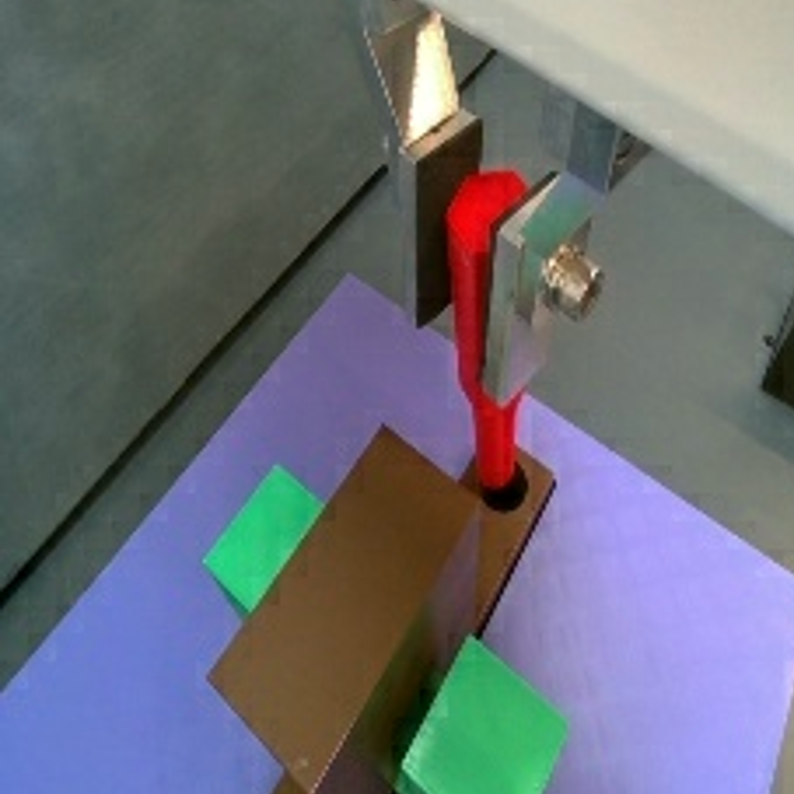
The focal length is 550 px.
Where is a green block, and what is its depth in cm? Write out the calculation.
Location: (477, 771)
Edges: (422, 732), (541, 791)
Size in the image = √((541 - 422)² + (791 - 732)²) = 133 px
Physical size ≈ 2.9 cm
Depth = focal length · physical size / size in the image = 550 · 2.9 / 133 = 12.0 cm
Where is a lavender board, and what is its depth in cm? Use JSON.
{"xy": [669, 648], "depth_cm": 19.5}
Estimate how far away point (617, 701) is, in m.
0.187
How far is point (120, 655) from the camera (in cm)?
19.7
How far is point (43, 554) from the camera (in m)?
0.275
